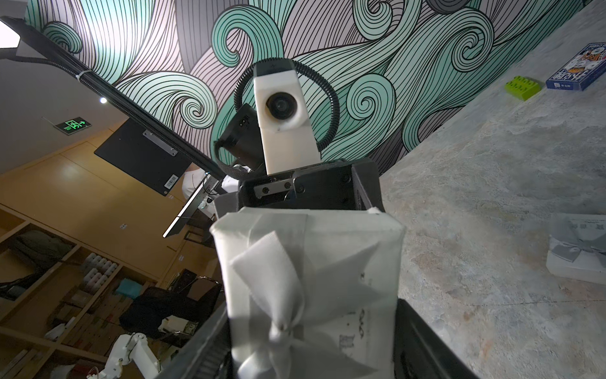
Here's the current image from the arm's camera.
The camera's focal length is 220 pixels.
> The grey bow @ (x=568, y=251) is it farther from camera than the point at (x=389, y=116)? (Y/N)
N.
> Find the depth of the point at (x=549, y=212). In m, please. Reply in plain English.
The point at (x=549, y=212) lies at roughly 0.327 m from the camera.
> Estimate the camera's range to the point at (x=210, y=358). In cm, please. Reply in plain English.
Relative to the camera, the point at (x=210, y=358) sits at a depth of 6.8 cm.
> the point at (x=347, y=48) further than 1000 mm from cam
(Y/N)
N.
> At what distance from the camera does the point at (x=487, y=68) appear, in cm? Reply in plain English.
The distance from the camera to the point at (x=487, y=68) is 59.7 cm.
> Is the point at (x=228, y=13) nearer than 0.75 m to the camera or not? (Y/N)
Y.
